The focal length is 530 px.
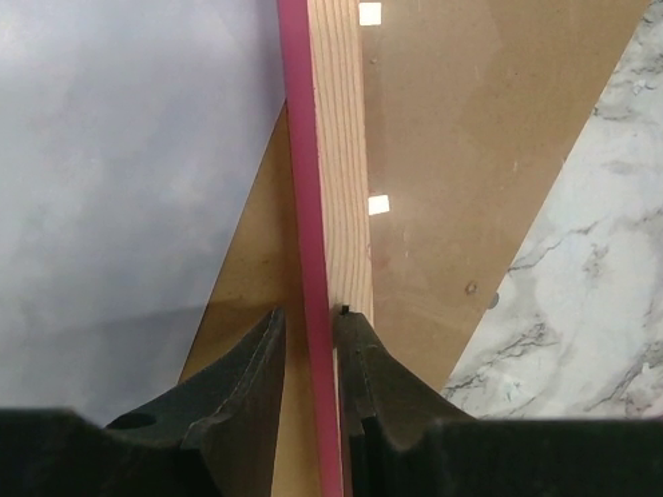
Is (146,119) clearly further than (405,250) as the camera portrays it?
No

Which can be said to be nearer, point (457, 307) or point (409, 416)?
point (409, 416)

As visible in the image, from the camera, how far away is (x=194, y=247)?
148 mm

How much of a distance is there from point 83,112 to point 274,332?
0.07 meters

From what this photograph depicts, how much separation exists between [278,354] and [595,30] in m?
0.17

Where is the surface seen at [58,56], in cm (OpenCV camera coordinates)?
(-6.4, -4.5, 12.3)

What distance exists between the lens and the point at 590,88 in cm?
19.9

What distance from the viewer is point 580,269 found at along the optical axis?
0.23m

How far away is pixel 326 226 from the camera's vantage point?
150 mm

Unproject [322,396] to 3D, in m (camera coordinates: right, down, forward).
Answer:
(-0.003, 0.048, 0.170)

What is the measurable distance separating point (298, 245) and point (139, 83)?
0.06 m

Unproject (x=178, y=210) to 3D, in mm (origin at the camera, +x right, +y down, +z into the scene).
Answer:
(-42, -10, 144)

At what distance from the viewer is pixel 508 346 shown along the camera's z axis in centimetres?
22.1

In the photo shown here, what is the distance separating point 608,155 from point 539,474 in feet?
0.72

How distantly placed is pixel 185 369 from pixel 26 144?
0.07 m

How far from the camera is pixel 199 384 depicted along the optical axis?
9.1 cm

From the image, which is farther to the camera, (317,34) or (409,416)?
(317,34)

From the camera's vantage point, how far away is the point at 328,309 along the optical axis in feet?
0.52

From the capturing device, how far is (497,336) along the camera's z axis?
0.22 meters

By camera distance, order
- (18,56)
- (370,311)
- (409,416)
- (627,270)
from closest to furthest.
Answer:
(409,416), (18,56), (370,311), (627,270)

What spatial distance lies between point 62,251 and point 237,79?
0.210ft

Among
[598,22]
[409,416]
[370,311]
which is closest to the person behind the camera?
[409,416]

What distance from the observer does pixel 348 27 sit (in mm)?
140
